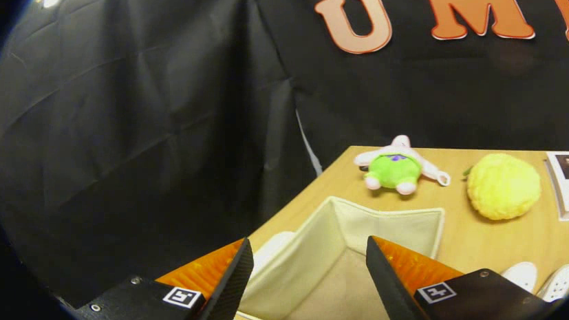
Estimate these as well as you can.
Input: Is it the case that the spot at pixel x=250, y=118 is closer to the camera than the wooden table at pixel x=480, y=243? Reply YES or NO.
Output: NO
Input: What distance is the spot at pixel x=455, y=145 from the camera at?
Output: The image puts the spot at pixel x=455, y=145 at a depth of 64.8 cm.
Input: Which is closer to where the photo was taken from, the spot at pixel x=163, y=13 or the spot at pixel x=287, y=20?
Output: Of the spot at pixel x=287, y=20 and the spot at pixel x=163, y=13, the one nearer the lens is the spot at pixel x=163, y=13.
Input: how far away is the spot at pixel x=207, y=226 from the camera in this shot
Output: From the viewpoint of this photo, the spot at pixel x=207, y=226 is 86.2 cm away.
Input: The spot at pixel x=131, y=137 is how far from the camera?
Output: The scene depth at the spot at pixel x=131, y=137 is 66.6 cm.
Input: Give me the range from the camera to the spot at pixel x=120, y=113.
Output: In camera coordinates, the spot at pixel x=120, y=113 has a depth of 63.5 cm.
